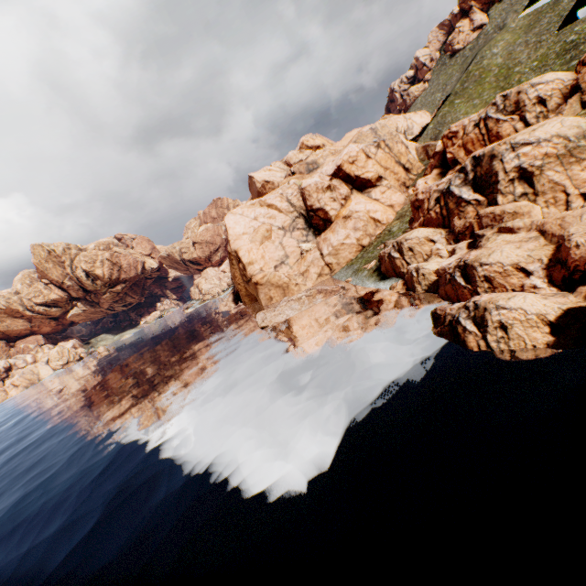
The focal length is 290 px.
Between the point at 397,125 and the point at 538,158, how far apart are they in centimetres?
6239

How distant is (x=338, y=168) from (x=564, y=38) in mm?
50966

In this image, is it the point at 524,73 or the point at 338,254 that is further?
the point at 524,73

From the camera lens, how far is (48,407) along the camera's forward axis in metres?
53.9

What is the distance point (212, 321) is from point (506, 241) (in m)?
54.0

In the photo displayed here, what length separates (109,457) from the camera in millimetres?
23781

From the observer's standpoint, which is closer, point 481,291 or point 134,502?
point 134,502

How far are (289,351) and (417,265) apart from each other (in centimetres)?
1459

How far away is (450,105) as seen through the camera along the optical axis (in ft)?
234

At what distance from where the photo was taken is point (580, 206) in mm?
21062

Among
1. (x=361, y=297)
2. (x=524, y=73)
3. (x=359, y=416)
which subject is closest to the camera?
(x=359, y=416)

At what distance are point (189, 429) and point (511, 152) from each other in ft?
111

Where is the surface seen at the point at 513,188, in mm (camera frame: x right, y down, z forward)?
(17697, -8425, 23547)

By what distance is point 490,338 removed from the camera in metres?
15.6

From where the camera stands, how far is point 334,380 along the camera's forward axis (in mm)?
19750

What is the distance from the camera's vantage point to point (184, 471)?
1764 cm

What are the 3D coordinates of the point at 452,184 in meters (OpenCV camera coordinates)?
(15.57, -10.57, 28.55)

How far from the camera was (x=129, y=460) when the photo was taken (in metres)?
22.0

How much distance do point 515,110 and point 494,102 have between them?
3.98 metres

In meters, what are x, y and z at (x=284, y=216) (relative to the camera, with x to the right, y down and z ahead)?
(-1.87, -16.48, 63.16)

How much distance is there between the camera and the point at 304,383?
2122 cm

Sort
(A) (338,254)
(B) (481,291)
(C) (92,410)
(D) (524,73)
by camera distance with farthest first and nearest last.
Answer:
(D) (524,73), (A) (338,254), (C) (92,410), (B) (481,291)
